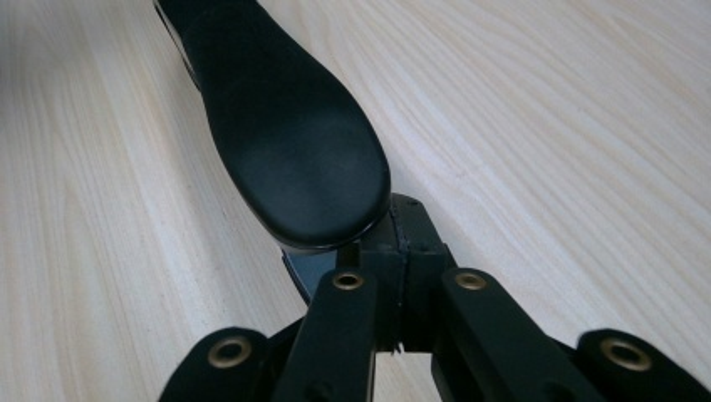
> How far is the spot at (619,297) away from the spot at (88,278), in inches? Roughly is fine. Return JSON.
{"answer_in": 11}
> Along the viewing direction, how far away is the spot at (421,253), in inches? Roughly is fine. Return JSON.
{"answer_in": 3}
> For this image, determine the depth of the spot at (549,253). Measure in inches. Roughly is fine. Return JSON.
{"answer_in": 7}
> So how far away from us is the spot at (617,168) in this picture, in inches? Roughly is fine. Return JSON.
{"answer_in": 8}
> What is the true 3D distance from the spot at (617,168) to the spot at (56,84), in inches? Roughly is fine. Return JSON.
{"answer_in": 14}
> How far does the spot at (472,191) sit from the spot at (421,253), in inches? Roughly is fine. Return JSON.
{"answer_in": 5}
